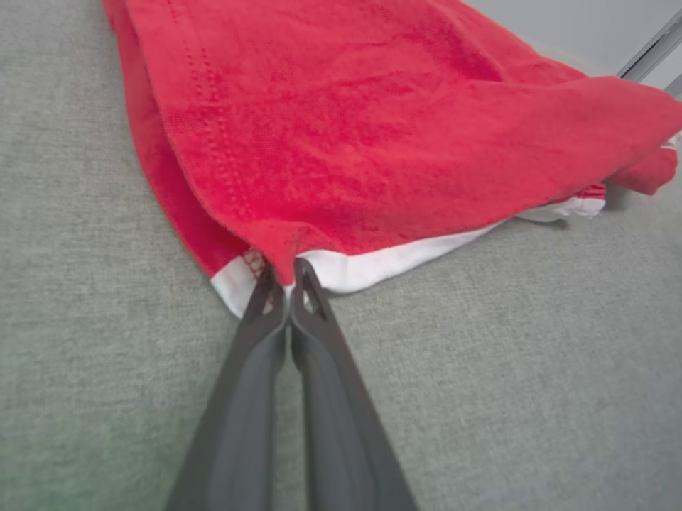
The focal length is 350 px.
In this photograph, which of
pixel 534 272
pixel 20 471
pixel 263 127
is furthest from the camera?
pixel 534 272

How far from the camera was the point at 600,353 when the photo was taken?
6.15 inches

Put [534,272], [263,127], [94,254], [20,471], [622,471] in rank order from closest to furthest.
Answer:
[20,471] → [94,254] → [263,127] → [622,471] → [534,272]

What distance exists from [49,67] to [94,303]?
0.099 m

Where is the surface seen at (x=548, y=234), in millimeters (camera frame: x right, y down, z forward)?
(102, -10, 183)

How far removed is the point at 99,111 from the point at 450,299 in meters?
0.145

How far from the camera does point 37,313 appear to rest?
76mm

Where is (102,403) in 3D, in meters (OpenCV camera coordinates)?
(-0.055, 0.035, 0.075)

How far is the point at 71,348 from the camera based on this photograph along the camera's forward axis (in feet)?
0.250

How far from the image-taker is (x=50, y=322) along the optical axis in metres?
0.077

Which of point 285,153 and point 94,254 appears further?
point 285,153

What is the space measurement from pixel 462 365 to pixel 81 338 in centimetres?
11.5

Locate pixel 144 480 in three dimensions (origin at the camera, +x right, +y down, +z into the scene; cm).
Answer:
(-4.3, 5.0, 7.2)

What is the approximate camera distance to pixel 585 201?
17.1 cm

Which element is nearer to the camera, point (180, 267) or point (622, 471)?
point (180, 267)

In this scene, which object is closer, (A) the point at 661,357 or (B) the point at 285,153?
(B) the point at 285,153

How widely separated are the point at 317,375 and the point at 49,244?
81 mm

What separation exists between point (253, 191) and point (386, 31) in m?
0.089

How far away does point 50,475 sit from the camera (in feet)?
0.214

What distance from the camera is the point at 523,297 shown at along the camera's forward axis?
0.154m

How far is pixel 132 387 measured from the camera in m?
0.079

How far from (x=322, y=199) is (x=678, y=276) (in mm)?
229

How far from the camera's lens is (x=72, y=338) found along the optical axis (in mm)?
77
